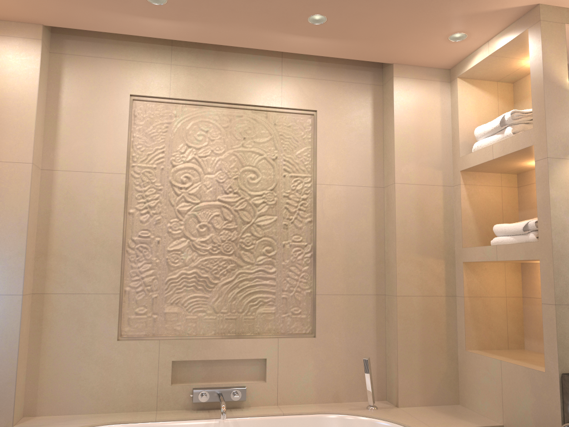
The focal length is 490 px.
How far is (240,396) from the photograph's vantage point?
2610 millimetres

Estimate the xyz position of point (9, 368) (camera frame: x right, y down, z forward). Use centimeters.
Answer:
(-129, 72, 230)

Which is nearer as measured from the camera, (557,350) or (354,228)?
(557,350)

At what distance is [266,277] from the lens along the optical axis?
279 centimetres

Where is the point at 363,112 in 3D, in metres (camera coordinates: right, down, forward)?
(0.48, -0.61, 3.00)

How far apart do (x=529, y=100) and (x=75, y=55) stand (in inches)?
101

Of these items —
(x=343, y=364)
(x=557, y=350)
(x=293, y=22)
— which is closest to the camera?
(x=557, y=350)

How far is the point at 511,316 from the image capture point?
2.81 meters

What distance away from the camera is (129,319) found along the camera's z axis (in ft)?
8.54

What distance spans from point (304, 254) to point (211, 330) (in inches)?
26.4

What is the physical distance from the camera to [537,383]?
2.18m

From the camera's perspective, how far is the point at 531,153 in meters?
2.42

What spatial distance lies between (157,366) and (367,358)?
111cm

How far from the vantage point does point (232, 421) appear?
2480 millimetres

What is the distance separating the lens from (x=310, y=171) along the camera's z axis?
2915mm

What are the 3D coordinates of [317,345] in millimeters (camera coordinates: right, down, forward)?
(183, 744, 2777)

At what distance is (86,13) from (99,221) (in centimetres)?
104

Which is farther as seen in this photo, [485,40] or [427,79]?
[427,79]

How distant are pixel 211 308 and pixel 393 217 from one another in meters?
1.15

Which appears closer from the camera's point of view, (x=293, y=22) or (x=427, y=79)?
(x=293, y=22)

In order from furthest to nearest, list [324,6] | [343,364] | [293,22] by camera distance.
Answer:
1. [343,364]
2. [293,22]
3. [324,6]

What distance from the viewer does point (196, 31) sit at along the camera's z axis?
2566mm

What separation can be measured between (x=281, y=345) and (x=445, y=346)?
927 millimetres
